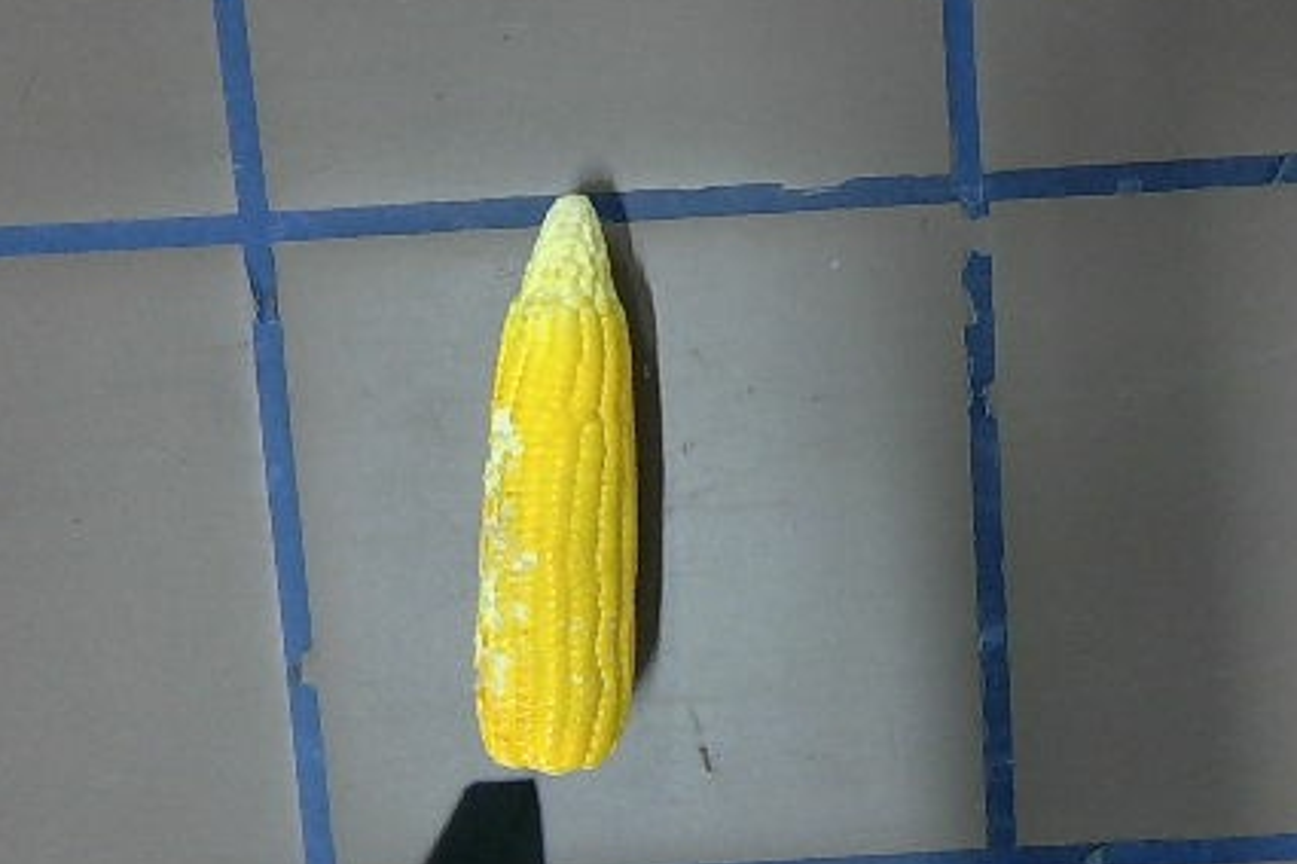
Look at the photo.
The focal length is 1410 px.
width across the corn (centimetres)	4.7
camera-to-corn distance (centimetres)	44.2
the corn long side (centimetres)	18.3
